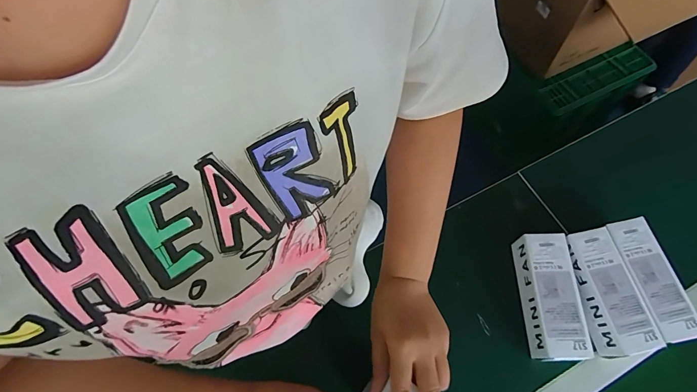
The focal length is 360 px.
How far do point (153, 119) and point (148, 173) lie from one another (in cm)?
2.6

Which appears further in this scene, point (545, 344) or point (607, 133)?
point (607, 133)

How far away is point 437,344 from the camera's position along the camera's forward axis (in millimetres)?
358

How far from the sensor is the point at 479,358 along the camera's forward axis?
1.697ft

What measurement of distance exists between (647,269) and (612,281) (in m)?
0.06

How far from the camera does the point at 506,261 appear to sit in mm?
572

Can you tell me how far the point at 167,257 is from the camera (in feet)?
0.60

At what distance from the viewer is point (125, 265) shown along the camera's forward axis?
17.0cm

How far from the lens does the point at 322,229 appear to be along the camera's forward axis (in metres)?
0.22

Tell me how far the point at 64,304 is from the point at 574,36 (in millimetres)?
1282

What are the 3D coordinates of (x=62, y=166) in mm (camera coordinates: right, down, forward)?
(-121, -12, 157)

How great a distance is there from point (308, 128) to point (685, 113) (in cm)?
107.8

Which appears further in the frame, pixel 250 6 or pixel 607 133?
pixel 607 133

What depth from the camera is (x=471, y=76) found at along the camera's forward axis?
0.32 m

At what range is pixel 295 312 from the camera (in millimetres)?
308

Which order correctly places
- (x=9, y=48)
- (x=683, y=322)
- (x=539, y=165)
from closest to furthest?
1. (x=9, y=48)
2. (x=683, y=322)
3. (x=539, y=165)

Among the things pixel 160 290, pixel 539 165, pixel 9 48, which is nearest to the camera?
pixel 9 48

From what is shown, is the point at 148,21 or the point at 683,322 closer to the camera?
the point at 148,21

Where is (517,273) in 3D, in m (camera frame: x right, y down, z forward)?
(0.271, 0.124, 0.556)

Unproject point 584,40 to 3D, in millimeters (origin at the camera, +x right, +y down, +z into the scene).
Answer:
(708, -464, 1044)

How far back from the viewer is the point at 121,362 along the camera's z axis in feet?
1.08

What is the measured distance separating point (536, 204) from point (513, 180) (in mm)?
60

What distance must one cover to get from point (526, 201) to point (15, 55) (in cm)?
66.2
